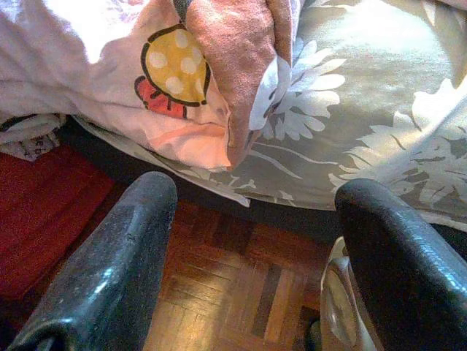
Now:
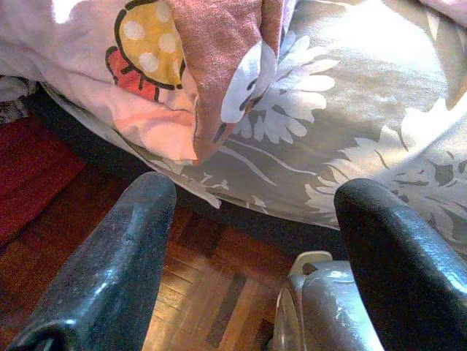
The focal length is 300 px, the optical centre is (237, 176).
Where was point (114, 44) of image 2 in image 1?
[142, 74]
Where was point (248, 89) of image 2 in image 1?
[270, 99]
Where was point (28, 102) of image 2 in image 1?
[59, 133]
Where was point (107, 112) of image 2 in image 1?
[141, 134]
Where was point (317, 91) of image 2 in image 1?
[329, 89]
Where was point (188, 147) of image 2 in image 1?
[221, 155]
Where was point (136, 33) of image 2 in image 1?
[160, 61]
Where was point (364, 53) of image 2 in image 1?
[368, 48]
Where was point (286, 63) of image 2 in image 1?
[298, 68]
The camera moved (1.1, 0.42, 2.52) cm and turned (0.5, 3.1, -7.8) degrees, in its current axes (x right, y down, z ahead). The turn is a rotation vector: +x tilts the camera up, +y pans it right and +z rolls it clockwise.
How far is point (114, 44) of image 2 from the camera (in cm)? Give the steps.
In image 1: (142, 74)
Lens distortion: small
Corrected for the turn = (142, 74) rotated by (-0.5, -3.1, 7.8) degrees = (139, 62)
Disparity in x = 139 - 114 = 25 px
Pixels from centre = 139 - 237 = -98 px
Depth = (focal length * move right - pixels from centre * move ahead) / disparity = (300 * 1.1 - (-98) * 2.52) / 25 = (330 - (-246.96)) / 25 = 576.96 / 25 = 23.1 cm
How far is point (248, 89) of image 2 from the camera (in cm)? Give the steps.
In image 1: (270, 99)
Lens distortion: small
Corrected for the turn = (270, 99) rotated by (-0.5, -3.1, 7.8) degrees = (264, 106)
Disparity in y = 106 - 89 = 17 px
Pixels from centre = 106 - 176 = -70 px
Depth = (focal length * move down - pixels from centre * move ahead) / disparity = (300 * 0.42 - (-70) * 2.52) / 17 = (126 - (-176.4)) / 17 = 302.4 / 17 = 17.8 cm
